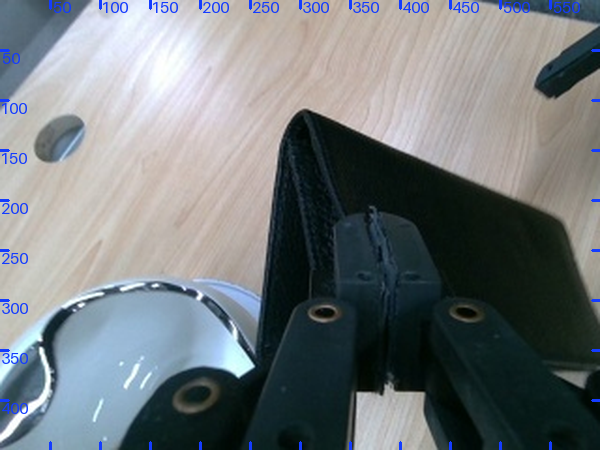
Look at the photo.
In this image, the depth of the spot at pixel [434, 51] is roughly 336 millimeters.
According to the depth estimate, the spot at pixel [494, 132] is 289 millimeters from the camera.
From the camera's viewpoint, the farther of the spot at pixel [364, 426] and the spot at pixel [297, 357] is the spot at pixel [364, 426].
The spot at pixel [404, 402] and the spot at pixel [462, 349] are 221 millimeters apart.
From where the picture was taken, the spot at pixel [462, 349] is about 62 millimeters away.
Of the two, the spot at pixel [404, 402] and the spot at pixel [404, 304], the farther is the spot at pixel [404, 402].
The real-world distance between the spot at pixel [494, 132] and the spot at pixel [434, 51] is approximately 96 millimeters.
